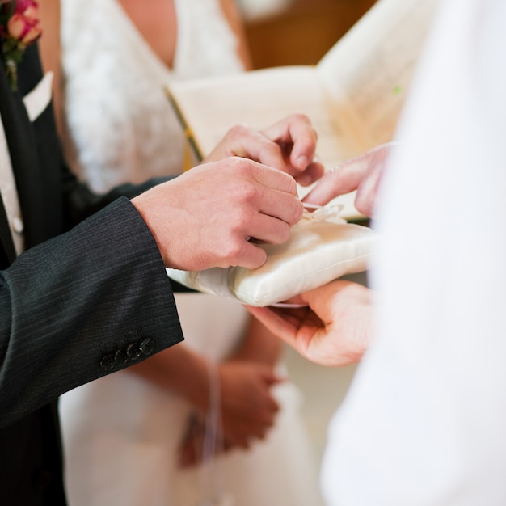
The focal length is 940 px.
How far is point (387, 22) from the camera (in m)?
0.914
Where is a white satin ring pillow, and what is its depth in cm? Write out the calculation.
Pixel: (291, 262)
Endpoints: (171, 278), (375, 234)
Apparent size = √((375 − 171)² + (278 − 234)²) = 209 px
Actual size ≈ 15.0 cm
Distance = focal length × actual size / apparent size = 940 × 15.0 / 209 = 67.5 cm
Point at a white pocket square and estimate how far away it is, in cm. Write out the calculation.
Pixel: (39, 97)
Endpoints: (30, 120), (51, 72)
Apparent size = √((51 − 30)² + (120 − 72)²) = 52 px
Actual size ≈ 5.1 cm
Distance = focal length × actual size / apparent size = 940 × 5.1 / 52 = 92.2 cm
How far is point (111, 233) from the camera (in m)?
0.663
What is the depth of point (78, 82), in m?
1.102
